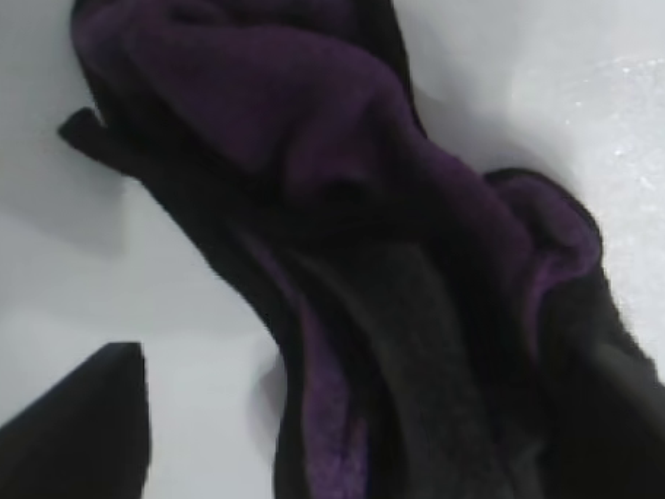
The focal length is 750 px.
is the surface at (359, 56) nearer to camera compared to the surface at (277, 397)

yes

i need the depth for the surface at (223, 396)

Roughly 165 mm from the viewpoint.

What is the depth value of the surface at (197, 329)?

About 161 mm from the camera.

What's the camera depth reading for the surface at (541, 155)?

Maybe 148 mm.

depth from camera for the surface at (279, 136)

Depth: 131 mm.

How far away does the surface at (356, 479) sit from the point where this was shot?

Maybe 149 mm.

